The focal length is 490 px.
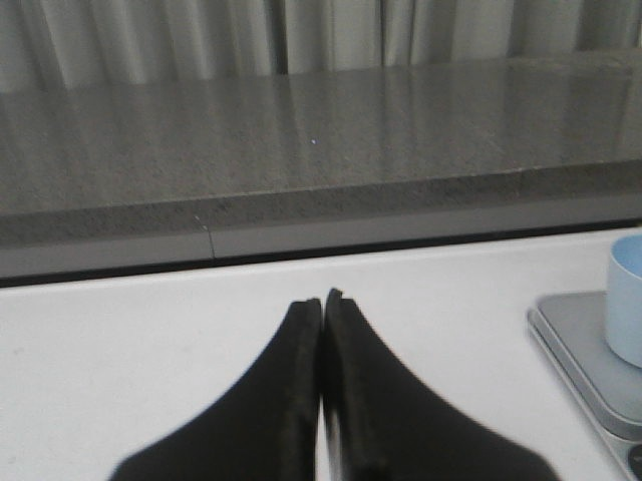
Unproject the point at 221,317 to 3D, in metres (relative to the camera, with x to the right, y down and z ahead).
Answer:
(-0.107, 0.105, 0.523)

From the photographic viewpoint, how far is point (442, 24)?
1.130 m

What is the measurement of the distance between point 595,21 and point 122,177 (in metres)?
1.110

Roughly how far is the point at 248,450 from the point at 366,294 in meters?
0.489

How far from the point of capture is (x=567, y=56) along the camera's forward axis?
1112 millimetres

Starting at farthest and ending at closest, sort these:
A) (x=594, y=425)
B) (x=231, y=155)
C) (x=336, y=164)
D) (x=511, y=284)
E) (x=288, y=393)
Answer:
(x=231, y=155) > (x=336, y=164) > (x=511, y=284) > (x=594, y=425) > (x=288, y=393)

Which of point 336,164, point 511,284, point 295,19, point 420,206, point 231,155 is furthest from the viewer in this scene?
point 295,19

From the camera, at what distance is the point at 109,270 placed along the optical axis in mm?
604

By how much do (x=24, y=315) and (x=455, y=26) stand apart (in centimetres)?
104.3

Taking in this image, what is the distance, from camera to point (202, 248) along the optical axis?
1.979ft

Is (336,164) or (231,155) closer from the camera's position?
(336,164)

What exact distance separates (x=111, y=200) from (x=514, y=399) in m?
0.460

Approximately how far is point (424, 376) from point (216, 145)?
0.445 m

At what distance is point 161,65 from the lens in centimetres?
111.0

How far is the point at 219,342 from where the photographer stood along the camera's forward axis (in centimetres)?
48.8

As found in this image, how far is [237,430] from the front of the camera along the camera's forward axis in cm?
6.5

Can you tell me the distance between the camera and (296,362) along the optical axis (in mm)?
89

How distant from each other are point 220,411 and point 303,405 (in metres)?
0.013

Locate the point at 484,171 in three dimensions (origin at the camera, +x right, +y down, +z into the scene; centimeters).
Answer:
(18.9, -5.4, 57.5)

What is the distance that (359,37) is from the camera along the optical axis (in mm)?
1101

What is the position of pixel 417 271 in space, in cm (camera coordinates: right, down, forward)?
(11.2, 6.2, 57.5)

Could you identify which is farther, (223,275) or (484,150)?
(484,150)

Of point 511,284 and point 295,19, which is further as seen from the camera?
point 295,19
